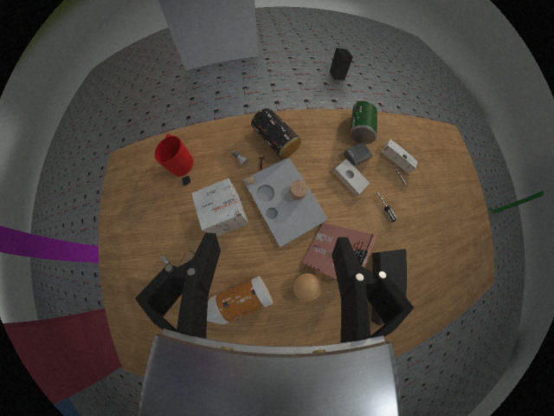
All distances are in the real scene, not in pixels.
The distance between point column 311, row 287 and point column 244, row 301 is 12.4 centimetres.
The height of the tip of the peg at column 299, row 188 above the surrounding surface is 2.8 centimetres.
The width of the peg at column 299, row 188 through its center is 3.6 centimetres.
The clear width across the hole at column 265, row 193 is 4.0 centimetres.
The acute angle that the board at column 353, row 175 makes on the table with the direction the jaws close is 47°.
